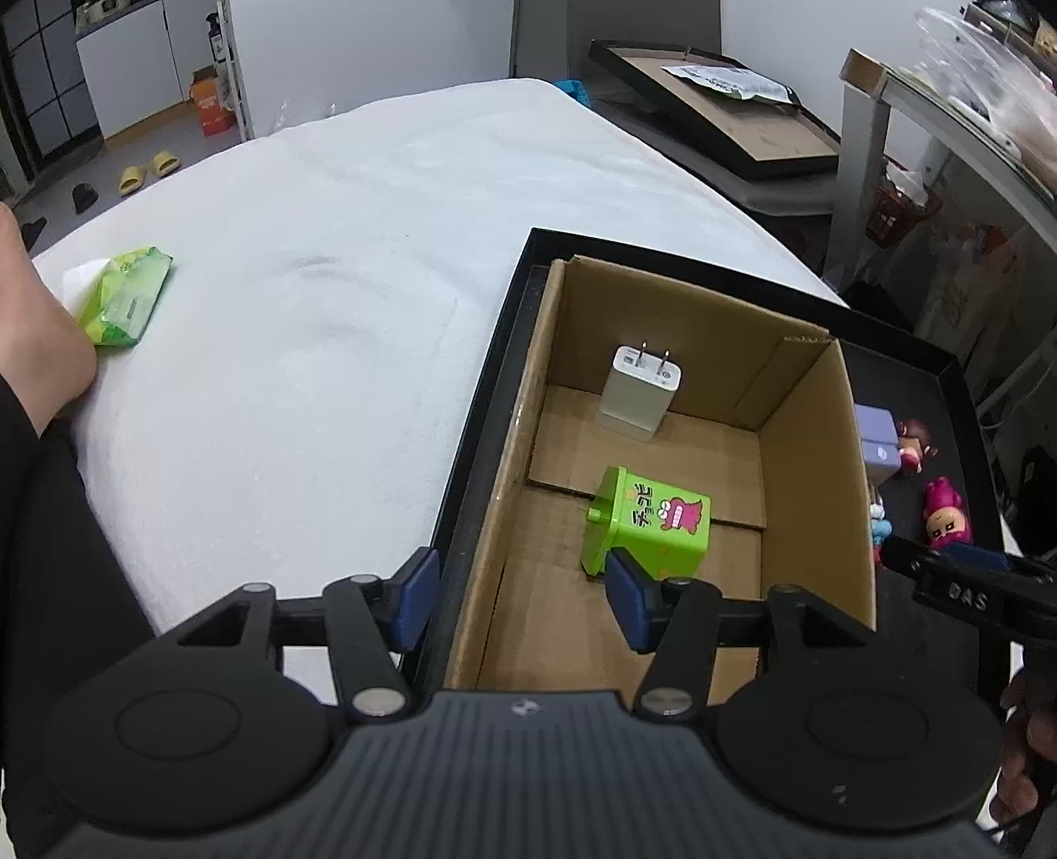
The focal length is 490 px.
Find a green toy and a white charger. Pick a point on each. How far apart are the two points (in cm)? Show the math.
Green toy: at (647, 517), depth ≈ 20.8 cm
White charger: at (640, 389), depth ≈ 25.1 cm
Gap in the image plane ≈ 6.1 cm
Depth gap = 25.1 − 20.8 = 4.3 cm
Distance = √(gap in the image plane² + depth gap²) = √(6.1² + 4.3²) = 7.5 cm
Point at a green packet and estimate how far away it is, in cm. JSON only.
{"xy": [123, 297], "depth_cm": 29.9}
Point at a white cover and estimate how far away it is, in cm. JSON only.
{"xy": [277, 431], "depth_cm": 27.8}
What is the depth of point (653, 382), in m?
0.246
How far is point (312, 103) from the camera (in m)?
1.130
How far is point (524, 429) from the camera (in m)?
0.191
